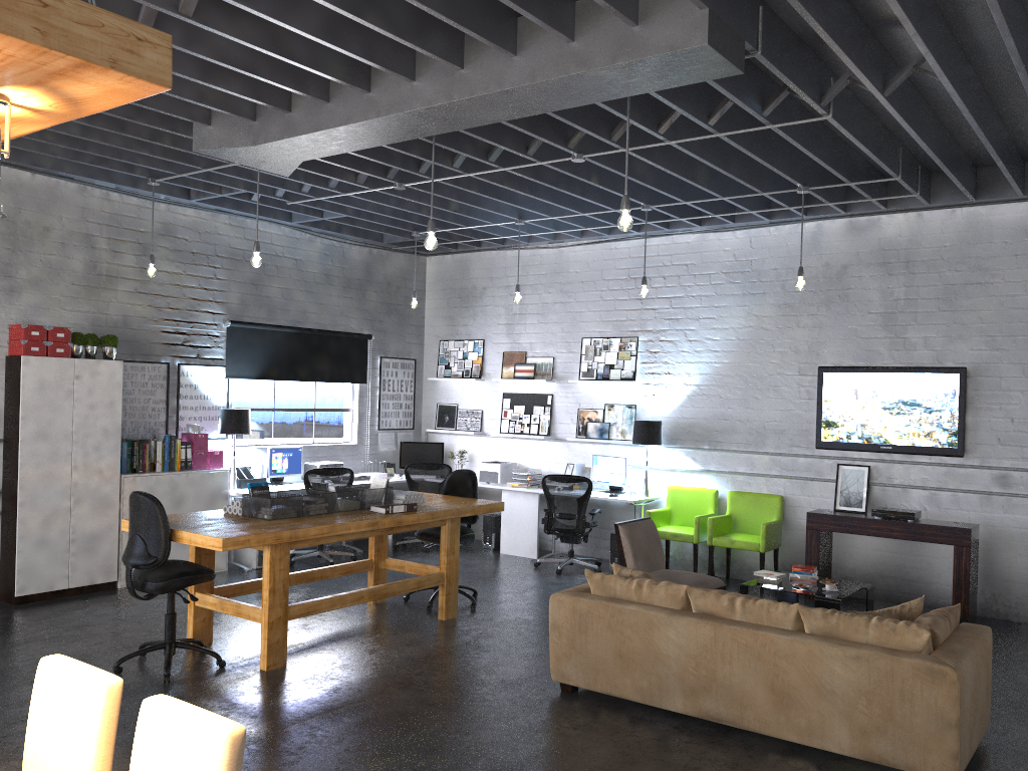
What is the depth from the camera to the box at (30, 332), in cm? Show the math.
Edges: (8, 332), (46, 333)
Actual size across the view: about 31.7 cm
Apparent size = sqrt((46 - 8)^2 + (333 - 332)^2) = 38 px
Focal length: about 890 px
Depth = focal length * actual size / apparent size = 890 * 31.7 / 38 = 742.4 cm
